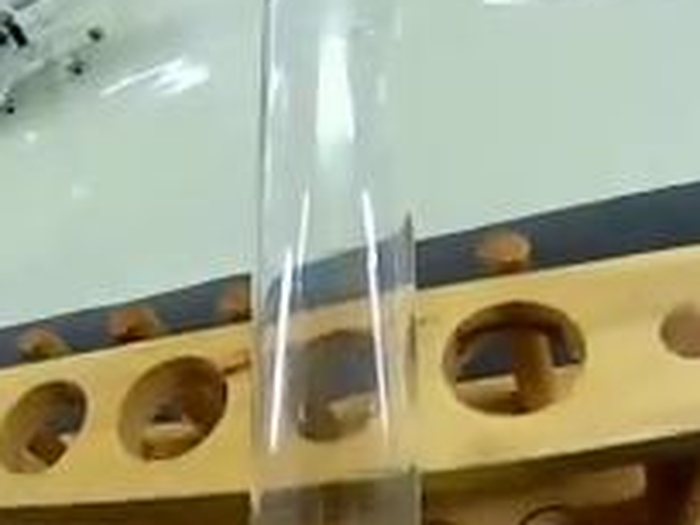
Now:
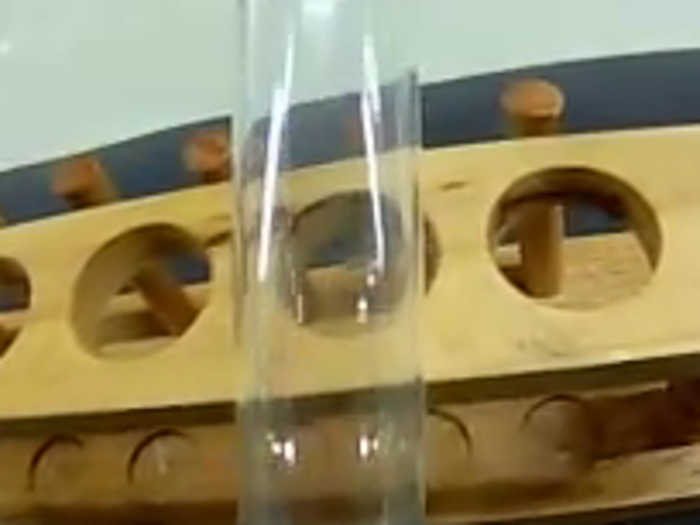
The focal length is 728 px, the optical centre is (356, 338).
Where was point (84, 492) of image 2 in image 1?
out of view
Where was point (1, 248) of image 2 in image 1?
[64, 373]
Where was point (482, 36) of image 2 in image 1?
[538, 179]
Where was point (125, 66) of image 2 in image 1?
[195, 215]
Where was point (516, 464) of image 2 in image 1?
out of view
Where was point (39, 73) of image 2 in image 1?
[111, 219]
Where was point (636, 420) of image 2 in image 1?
out of view
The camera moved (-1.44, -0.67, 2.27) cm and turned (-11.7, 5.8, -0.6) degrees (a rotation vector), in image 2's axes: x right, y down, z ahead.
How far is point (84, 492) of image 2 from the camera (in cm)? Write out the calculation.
Match in image 1: out of view, so can't triangulate
Depth ≈ 16.4 cm
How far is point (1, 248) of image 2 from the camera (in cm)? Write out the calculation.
Match in image 1: (64, 373)
Lens distortion: too large to triangulate
Depth ≈ 10.8 cm
